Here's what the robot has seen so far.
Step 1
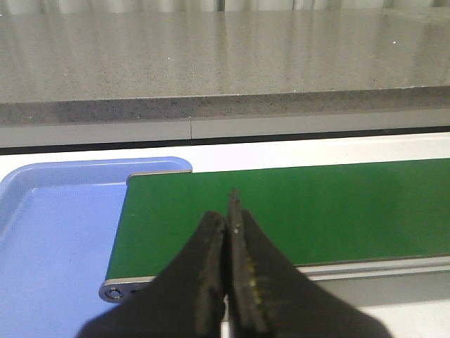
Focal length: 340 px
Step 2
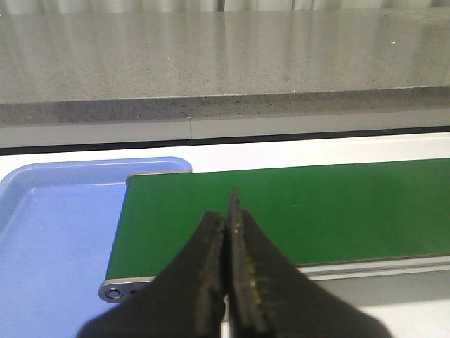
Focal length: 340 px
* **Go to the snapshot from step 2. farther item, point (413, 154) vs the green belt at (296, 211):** point (413, 154)
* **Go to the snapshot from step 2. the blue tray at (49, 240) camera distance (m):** 0.427
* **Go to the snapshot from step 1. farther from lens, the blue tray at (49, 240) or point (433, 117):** point (433, 117)
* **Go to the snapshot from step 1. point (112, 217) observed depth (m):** 0.458
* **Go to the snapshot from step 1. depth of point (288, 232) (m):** 0.348
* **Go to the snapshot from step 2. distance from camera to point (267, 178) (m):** 0.425
